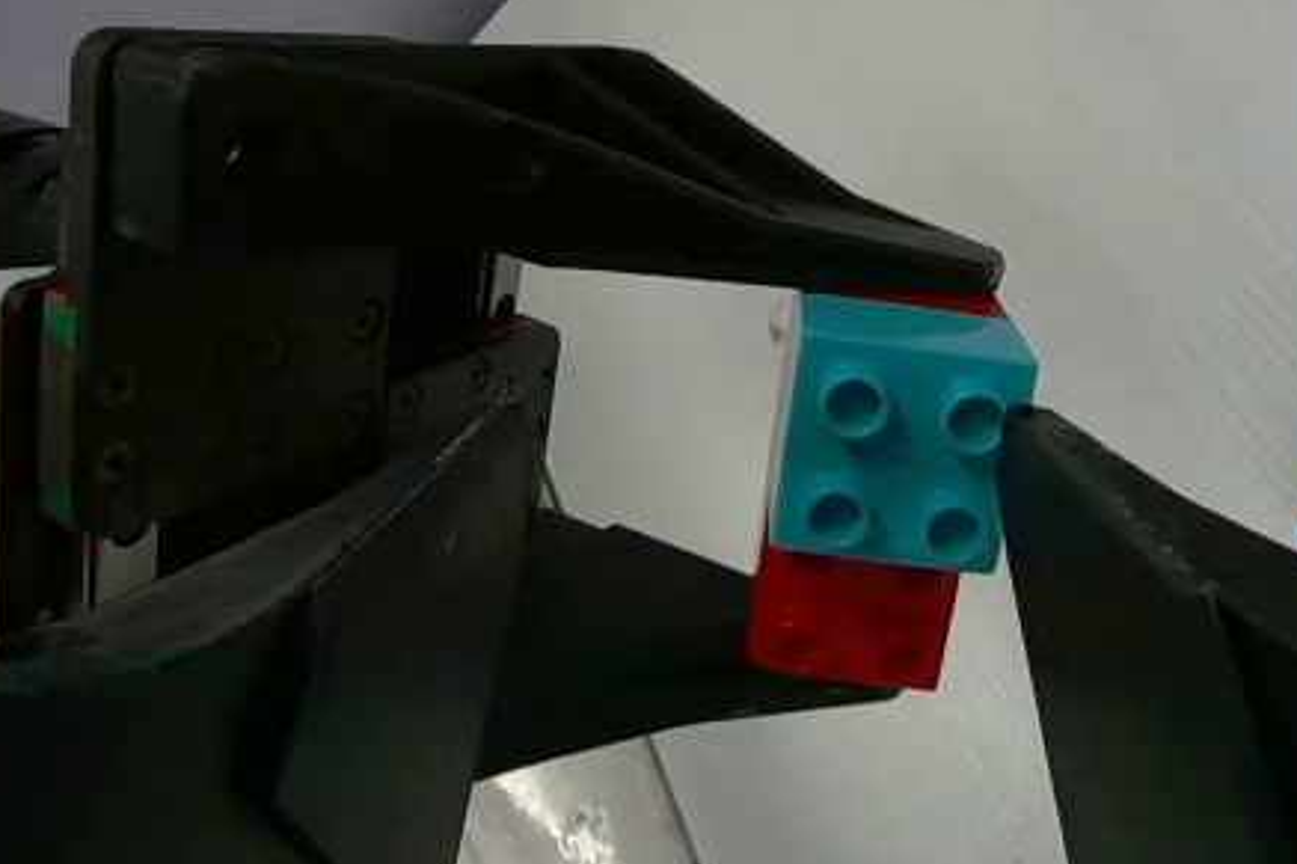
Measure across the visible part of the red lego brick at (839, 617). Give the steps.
Real size ≈ 3.1 cm
Opposite edges: (753, 603), (949, 637)
Size in pixels = √((949 - 753)² + (637 - 603)²) = 199 px
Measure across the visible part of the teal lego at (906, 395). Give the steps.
Real size ≈ 3.5 cm
Opposite edges: (886, 559), (918, 306)
Size in pixels = √((918 - 886)² + (559 - 306)²) = 255 px
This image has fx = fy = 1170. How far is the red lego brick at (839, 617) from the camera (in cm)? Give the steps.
Distance = focal length · real size / size in pixels = 1170 · 3.1 / 199 = 18.2 cm
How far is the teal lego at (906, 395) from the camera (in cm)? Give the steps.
Distance = focal length · real size / size in pixels = 1170 · 3.5 / 255 = 16.1 cm
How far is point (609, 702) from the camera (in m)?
0.180
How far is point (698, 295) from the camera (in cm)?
51.8
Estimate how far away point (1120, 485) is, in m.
0.111
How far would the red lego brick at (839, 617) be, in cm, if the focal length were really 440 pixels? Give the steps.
Distance = focal length · real size / size in pixels = 440 · 3.1 / 199 = 6.9 cm
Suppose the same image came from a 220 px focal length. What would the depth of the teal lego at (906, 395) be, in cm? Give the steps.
Distance = focal length · real size / size in pixels = 220 · 3.5 / 255 = 3.0 cm
